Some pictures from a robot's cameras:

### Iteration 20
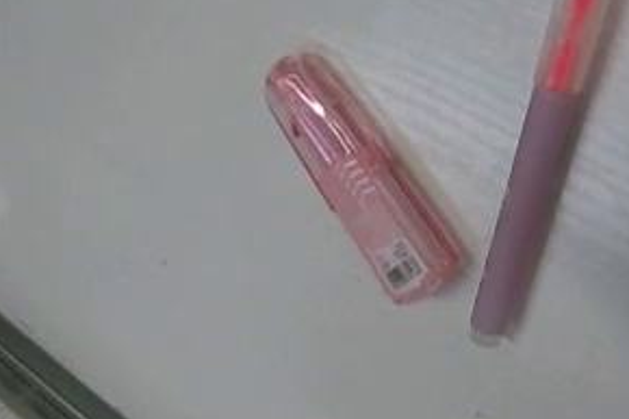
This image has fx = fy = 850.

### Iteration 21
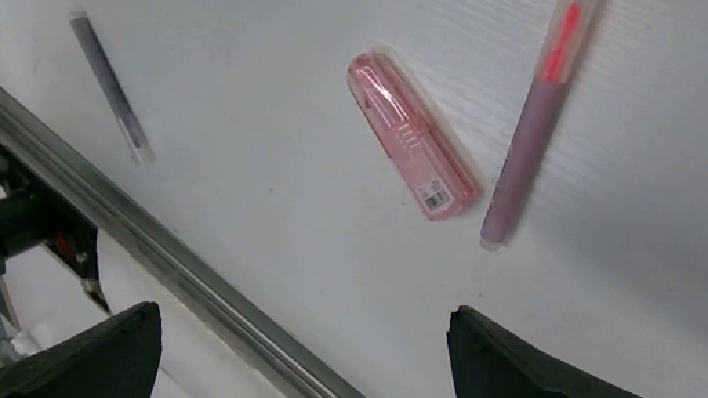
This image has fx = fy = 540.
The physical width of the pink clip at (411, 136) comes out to 0.027 metres.
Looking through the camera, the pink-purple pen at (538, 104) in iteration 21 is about 0.205 metres away.
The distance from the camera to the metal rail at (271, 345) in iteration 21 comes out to 0.432 metres.
